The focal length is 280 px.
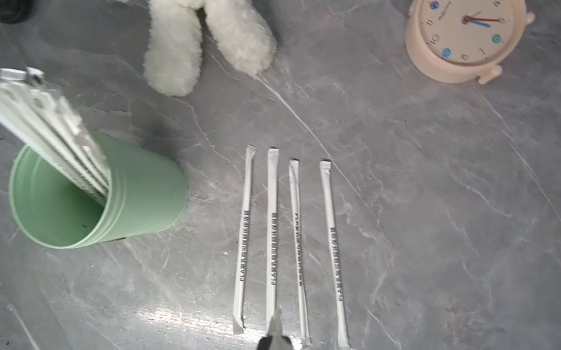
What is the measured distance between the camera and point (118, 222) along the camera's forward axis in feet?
0.877

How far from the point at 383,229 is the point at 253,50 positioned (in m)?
0.273

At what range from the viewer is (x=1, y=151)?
1.435 feet

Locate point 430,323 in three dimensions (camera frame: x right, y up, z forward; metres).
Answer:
(0.188, -0.176, 0.358)

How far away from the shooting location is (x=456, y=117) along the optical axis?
383 millimetres

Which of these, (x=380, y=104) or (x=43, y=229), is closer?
(x=43, y=229)

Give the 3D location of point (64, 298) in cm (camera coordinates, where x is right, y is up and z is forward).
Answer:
(-32.9, -17.6, 40.3)

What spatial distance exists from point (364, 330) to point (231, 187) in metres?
0.250

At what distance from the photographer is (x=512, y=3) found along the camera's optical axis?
34.5 cm

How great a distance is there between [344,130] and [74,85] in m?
0.419

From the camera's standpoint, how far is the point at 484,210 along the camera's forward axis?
368mm

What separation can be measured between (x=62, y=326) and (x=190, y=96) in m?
0.377

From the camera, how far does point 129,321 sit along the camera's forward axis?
39.0cm

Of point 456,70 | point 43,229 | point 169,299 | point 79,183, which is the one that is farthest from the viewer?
point 169,299

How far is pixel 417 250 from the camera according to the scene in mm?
369

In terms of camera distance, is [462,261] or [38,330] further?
[38,330]

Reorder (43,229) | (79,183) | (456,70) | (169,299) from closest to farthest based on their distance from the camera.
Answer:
(43,229) → (79,183) → (456,70) → (169,299)

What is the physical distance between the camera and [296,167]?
39.3 cm

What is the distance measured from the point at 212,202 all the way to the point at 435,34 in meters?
0.342

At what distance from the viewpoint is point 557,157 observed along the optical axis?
1.207 feet

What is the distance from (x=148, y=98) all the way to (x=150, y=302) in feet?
0.923

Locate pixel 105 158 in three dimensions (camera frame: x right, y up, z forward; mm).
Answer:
(-156, 14, 245)

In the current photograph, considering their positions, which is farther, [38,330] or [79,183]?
[38,330]
